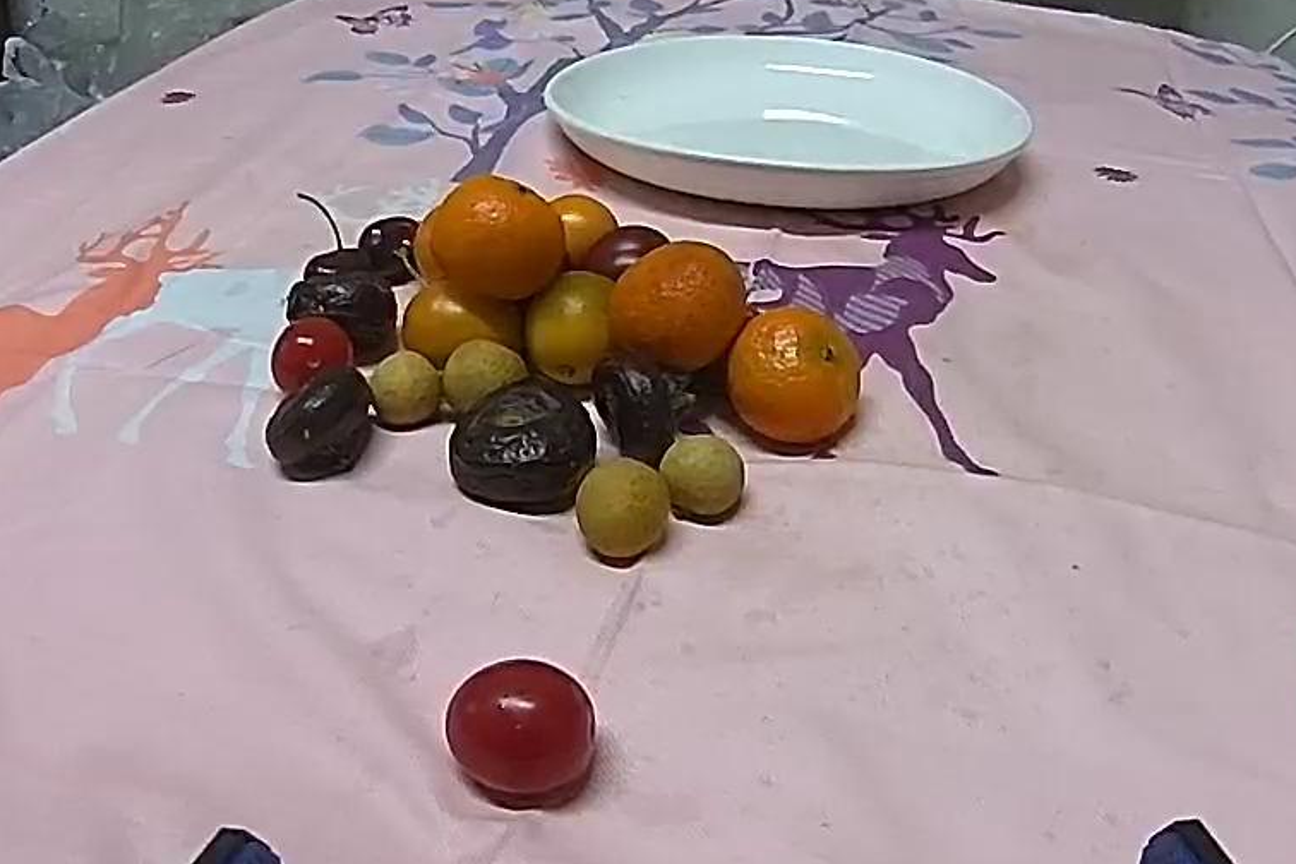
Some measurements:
camera depth of the red fruit at (515, 720):
8.4 inches
required jaw opening for the red fruit at (515, 720):
1.3 inches
closer to viewer the white plate vs the yellow fruit at (438, 318):
The yellow fruit
